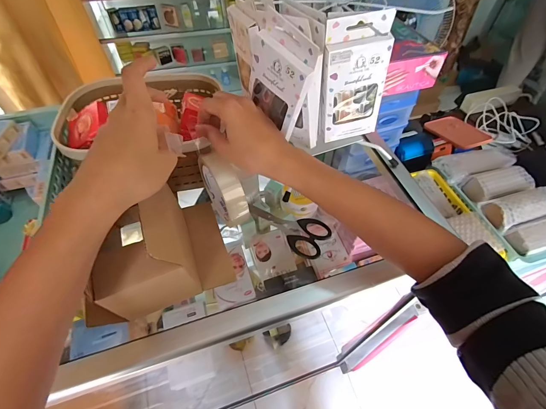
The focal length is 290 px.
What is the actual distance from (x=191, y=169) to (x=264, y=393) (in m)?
1.101

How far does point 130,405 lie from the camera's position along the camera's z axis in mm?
1092

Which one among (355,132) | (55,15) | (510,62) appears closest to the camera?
(355,132)

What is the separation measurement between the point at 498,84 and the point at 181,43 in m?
2.134

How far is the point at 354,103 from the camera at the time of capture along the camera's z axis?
34.4 cm

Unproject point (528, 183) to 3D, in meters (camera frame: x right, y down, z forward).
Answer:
(0.537, -0.046, 0.601)

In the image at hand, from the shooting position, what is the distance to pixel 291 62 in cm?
28.1

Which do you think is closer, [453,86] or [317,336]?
[317,336]

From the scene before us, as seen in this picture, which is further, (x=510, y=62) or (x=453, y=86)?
(x=453, y=86)

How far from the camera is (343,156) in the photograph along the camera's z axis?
71.9 centimetres

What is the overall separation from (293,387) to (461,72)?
2424mm

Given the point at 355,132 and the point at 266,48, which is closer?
the point at 266,48

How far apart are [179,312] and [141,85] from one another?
39.8cm

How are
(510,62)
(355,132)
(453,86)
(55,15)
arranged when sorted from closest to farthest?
(355,132) < (55,15) < (510,62) < (453,86)

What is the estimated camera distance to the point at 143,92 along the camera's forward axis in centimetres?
25.5

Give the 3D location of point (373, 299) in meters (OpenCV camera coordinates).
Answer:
(0.424, 0.400, 1.229)

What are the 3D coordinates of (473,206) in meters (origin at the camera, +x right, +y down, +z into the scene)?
(0.429, 0.004, 0.614)

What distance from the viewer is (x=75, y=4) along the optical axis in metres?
1.128

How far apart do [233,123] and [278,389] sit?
1.189 meters

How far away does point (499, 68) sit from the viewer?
2.032m

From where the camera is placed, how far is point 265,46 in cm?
28.9

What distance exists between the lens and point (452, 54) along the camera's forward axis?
203.3 cm

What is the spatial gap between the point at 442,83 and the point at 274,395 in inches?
88.76
